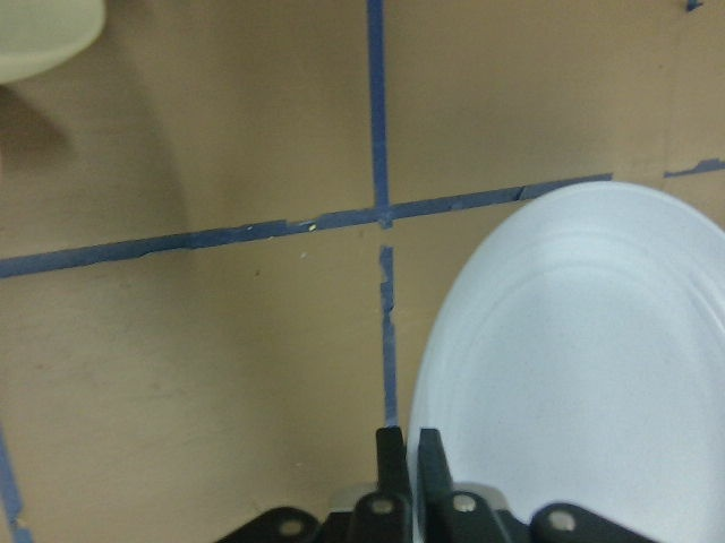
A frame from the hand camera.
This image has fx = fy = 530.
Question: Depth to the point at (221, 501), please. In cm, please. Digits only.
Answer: 35.7

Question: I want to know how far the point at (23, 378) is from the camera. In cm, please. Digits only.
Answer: 29.2

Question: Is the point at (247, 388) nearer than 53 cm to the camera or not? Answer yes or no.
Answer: Yes

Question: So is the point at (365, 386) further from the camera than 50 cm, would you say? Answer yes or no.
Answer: No

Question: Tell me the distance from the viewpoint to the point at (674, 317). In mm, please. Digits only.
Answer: 215

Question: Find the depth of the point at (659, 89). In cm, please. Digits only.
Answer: 38.6

